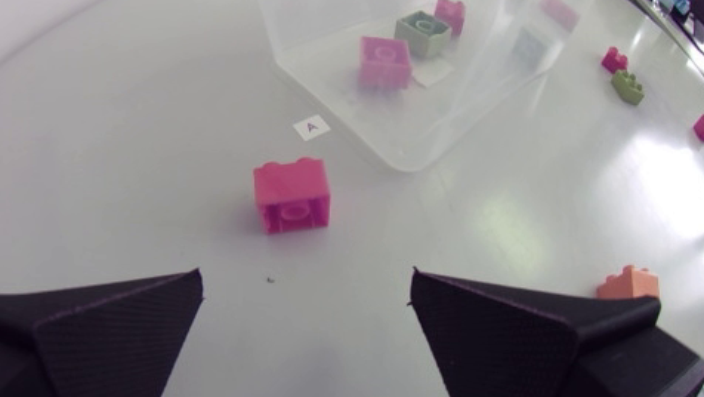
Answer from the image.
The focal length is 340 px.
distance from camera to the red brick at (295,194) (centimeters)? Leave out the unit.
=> 14.0
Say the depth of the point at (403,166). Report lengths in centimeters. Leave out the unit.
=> 18.8
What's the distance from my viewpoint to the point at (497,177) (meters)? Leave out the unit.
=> 0.192
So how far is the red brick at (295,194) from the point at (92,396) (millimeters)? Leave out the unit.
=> 109
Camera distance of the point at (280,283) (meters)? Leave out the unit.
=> 0.150
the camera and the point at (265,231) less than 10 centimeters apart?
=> no
